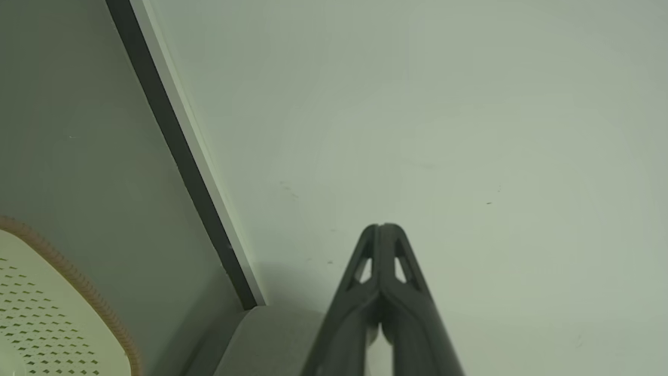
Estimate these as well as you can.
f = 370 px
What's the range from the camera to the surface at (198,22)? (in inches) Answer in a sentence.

Along the camera's viewing axis, the surface at (198,22) is 23.0 in out.

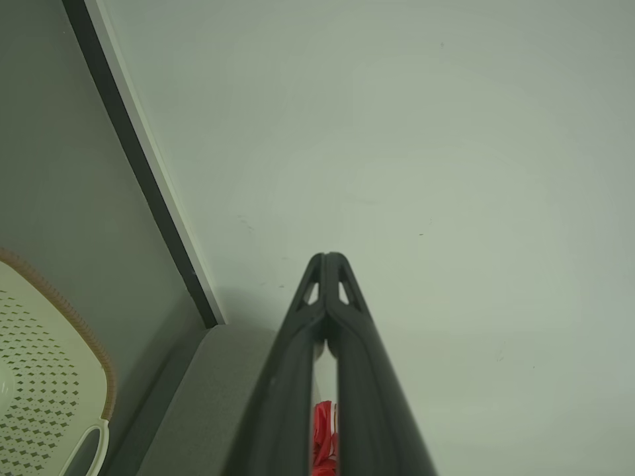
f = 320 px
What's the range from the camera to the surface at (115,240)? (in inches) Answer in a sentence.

Along the camera's viewing axis, the surface at (115,240) is 24.6 in out.

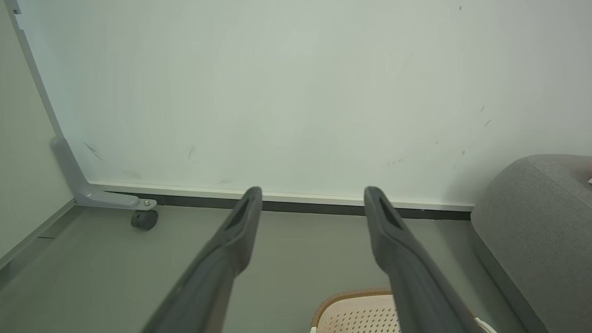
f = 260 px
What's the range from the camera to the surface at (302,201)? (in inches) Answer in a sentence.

Along the camera's viewing axis, the surface at (302,201) is 30.2 in out.

